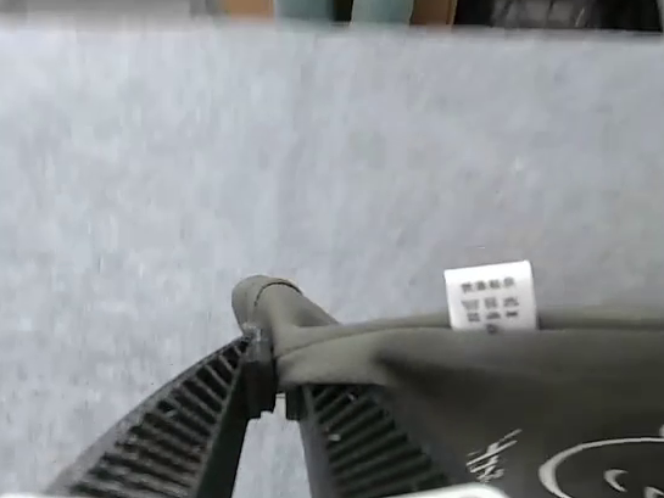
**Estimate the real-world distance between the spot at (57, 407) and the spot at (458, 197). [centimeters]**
31.0 cm

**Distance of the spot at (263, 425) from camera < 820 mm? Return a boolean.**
true

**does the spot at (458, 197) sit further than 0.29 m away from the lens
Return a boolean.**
true

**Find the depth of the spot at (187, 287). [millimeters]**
389 mm

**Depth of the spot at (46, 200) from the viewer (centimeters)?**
42.1 cm

